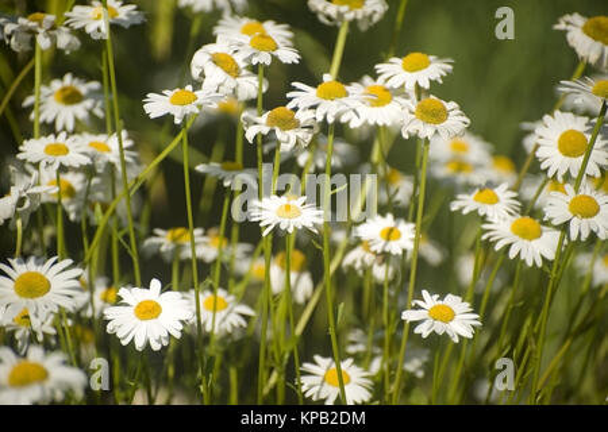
Question: Could you tell me how long the yellow pollen disc at [27, 374] is in the real world?
A) 137 mm B) 31 mm C) 66 mm D) 15 mm
Answer: D

Question: Please tell me the depth of the yellow pollen disc at [27, 374] as seen from the camera.
A) 355 mm B) 171 mm
Answer: A

